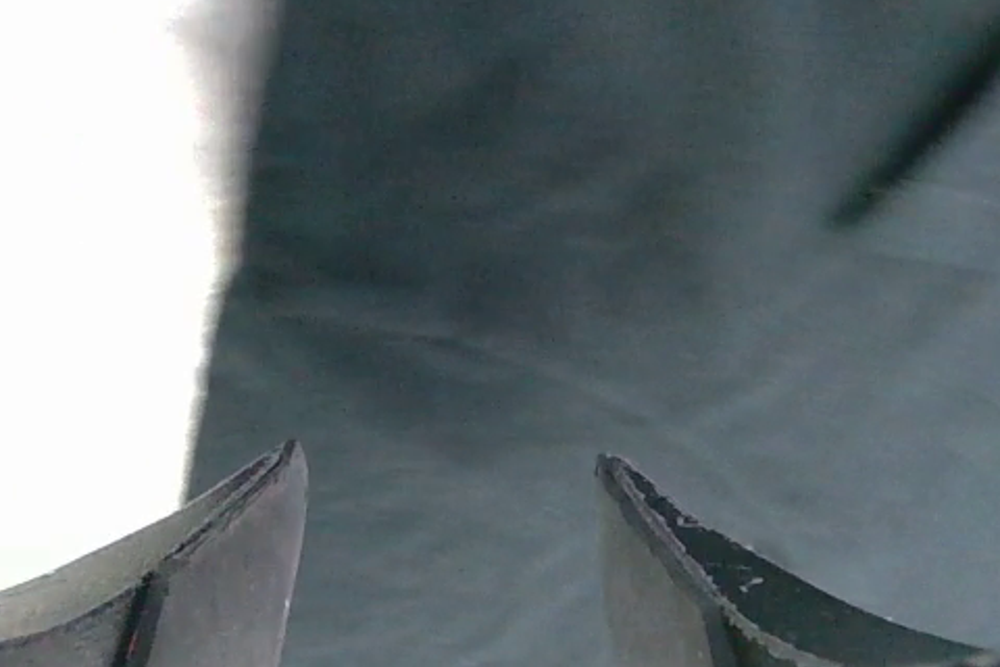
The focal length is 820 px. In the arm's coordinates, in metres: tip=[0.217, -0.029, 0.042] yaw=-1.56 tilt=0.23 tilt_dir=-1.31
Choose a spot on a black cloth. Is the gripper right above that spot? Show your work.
Black cloth: pixel (736, 180)
Where the gripper would land: (415, 330)
Error right in the image ≈ 0.065 m
Error up in the image ≈ 0.030 m
Image right, in the arm's axes = (cos(yaw), sin(yaw)) = (cos(-1.56), sin(-1.56)) = (0.011, -1.000)
Image up, in the arm's axes = (-sin(yaw), cos(yaw)) = (1.000, 0.011)
Move = error right × image right + error up × image up = 0.065 × (0.011, -1.000) + 0.030 × (1.000, 0.011) = (0.031, -0.065) m
Target = tip + move = (0.217, -0.029) + (0.031, -0.065) = (0.248, -0.094) m
Length of the move = √(0.031² + (-0.065)²) = 0.072 m
Lined up (within 0.02 m)? 0.072 ≥ 0.02, so no
